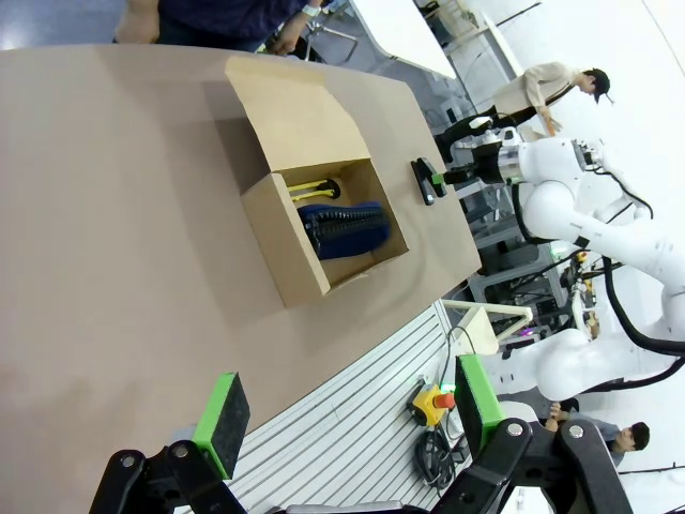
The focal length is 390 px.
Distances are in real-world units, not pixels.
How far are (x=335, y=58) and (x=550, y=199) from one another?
2071mm

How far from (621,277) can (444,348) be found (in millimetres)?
1972

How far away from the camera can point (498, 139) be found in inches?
30.75

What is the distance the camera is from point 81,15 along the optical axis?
115.2cm

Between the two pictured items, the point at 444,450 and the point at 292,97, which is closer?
the point at 292,97

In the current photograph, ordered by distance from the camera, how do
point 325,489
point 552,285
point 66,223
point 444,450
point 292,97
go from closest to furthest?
point 66,223 → point 292,97 → point 325,489 → point 444,450 → point 552,285

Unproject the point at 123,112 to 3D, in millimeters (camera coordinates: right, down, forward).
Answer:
(-303, -206, 449)

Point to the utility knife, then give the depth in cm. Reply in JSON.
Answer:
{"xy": [308, 190], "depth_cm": 66.2}

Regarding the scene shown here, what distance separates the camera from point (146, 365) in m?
0.400

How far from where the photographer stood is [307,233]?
1.765ft

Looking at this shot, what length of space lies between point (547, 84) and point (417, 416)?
235.5cm

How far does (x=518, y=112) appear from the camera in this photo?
94.51 inches

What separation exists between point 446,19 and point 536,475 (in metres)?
4.451

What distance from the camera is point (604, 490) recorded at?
0.071m

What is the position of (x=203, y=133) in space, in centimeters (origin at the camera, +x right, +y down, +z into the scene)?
(-21.1, -19.6, 54.0)

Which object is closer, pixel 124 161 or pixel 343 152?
pixel 124 161

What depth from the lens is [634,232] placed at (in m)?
0.556

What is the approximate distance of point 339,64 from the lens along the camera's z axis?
227.7 centimetres
